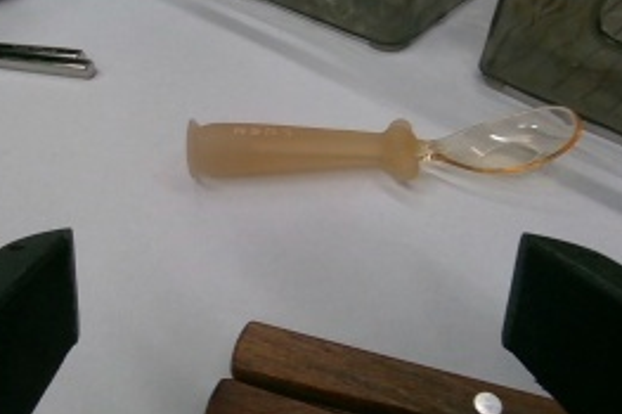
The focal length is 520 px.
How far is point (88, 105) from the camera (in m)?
0.226
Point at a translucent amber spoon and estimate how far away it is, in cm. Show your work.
Location: (509, 145)
Edges: (187, 155), (575, 140)
Apparent size = sqrt((575 - 187)^2 + (155 - 140)^2) = 388 px
Physical size: about 13.3 cm
Depth = focal length * physical size / apparent size = 520 * 13.3 / 388 = 17.8 cm
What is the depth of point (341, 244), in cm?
16.2
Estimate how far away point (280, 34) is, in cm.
24.4
